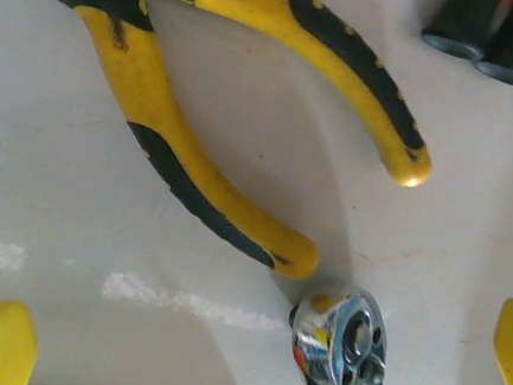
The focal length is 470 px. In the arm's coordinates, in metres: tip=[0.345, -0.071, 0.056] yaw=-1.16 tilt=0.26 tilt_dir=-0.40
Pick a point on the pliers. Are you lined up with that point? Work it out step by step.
Pliers: pixel (156, 97)
Spot straight below the gripper: (244, 262)
Error right in the image ≈ -0.020 m
Error up in the image ≈ 0.042 m
Image right, in the arm's axes = (cos(yaw), sin(yaw)) = (cos(-1.16), sin(-1.16)) = (0.399, -0.917)
Image up, in the arm's axes = (-sin(yaw), cos(yaw)) = (0.917, 0.399)
Move = error right × image right + error up × image up = -0.020 × (0.399, -0.917) + 0.042 × (0.917, 0.399) = (0.031, 0.035) m
New position = tip + move = (0.345, -0.071) + (0.031, 0.035) = (0.376, -0.036) m
Distance to move = √(0.031² + 0.035²) = 0.047 m
Lined up (within 0.02 m)? 0.047 ≥ 0.02, so no
